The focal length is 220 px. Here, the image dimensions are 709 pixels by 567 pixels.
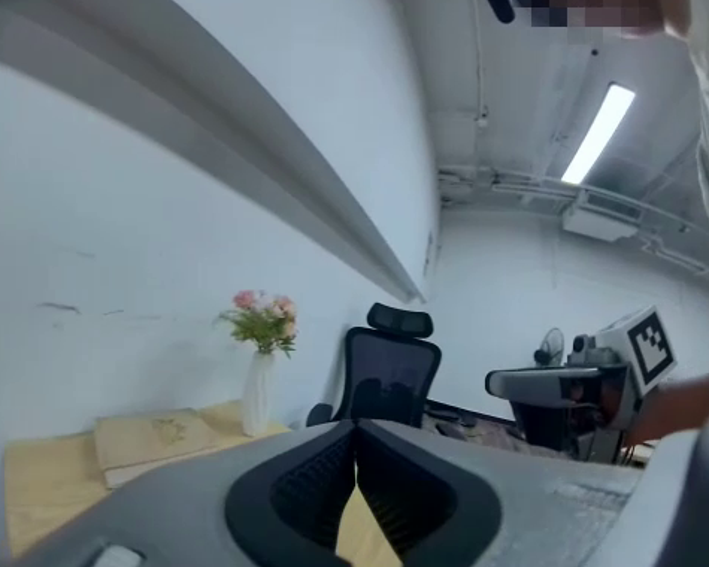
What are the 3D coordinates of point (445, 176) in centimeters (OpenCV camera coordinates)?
(121.5, -146.8, 282.9)

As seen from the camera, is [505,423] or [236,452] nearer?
[236,452]

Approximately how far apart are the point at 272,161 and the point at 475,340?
3229 millimetres

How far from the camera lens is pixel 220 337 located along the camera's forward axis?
0.551 meters

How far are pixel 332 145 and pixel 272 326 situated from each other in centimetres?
53.7

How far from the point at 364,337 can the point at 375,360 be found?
134 millimetres

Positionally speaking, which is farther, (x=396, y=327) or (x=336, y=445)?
(x=396, y=327)

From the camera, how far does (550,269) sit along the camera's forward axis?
265.6 cm

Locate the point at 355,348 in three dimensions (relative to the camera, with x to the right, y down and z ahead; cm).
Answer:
(0.7, 34.9, 117.2)

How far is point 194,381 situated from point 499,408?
3.520m

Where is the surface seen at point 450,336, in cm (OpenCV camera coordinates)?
(140.0, 75.8, 307.2)

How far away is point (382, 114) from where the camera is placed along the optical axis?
3.024 ft

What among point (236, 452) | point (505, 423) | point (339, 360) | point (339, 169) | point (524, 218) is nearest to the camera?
point (236, 452)

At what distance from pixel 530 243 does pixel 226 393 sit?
12.723ft

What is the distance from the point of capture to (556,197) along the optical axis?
2.391 meters

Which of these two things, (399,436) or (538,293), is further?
(538,293)

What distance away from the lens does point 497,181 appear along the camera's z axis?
8.295 feet

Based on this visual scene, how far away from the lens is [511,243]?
117.16 inches

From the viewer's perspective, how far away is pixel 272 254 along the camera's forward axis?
700 millimetres

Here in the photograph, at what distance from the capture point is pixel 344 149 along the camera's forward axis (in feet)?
2.253

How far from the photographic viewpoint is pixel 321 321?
1.014 meters

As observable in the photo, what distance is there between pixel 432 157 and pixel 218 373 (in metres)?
2.672

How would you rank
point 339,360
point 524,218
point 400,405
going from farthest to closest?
point 524,218, point 339,360, point 400,405
